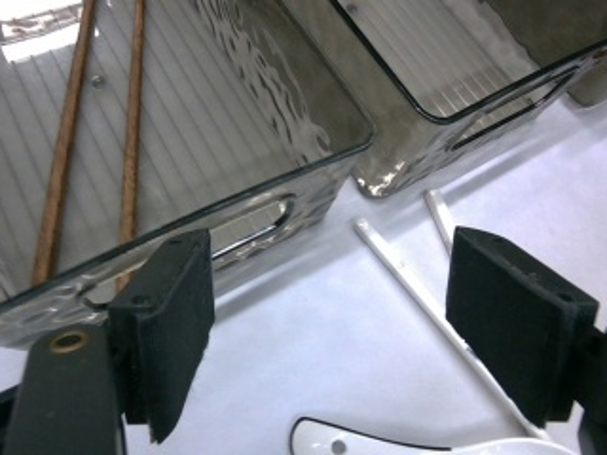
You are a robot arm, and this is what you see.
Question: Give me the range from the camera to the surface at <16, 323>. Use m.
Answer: 0.123

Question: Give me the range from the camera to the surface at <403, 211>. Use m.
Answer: 0.233

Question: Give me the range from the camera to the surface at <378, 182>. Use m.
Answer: 0.217

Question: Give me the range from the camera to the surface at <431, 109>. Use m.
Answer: 0.264

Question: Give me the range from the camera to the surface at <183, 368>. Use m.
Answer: 0.080

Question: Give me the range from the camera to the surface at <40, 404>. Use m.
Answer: 0.053

